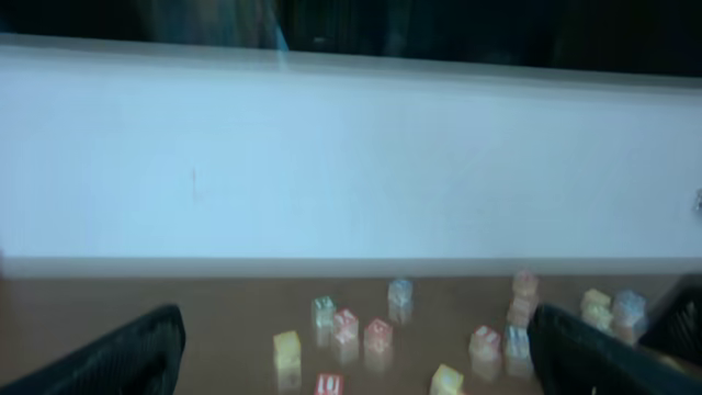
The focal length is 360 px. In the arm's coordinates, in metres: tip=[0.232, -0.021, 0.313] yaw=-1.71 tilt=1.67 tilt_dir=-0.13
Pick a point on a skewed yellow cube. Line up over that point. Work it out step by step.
Skewed yellow cube: pixel (286, 340)
Where the gripper would land: below the image
Error right in the image ≈ -0.066 m
Error up in the image ≈ 0.292 m
Image right, in the arm's axes = (cos(yaw), sin(yaw)) = (cos(-1.71), sin(-1.71)) = (-0.139, -0.990)
Image up, in the arm's axes = (-sin(yaw), cos(yaw)) = (0.990, -0.139)
Move = error right · image right + error up · image up = -0.066 · (-0.139, -0.990) + 0.292 · (0.990, -0.139) = (0.298, 0.025) m
Target = tip + move = (0.232, -0.021) + (0.298, 0.025) = (0.530, 0.004) m
Distance to move = √(0.298² + 0.025²) = 0.299 m
Lined up before the move (within 0.02 m)? 0.299 ≥ 0.02, so no
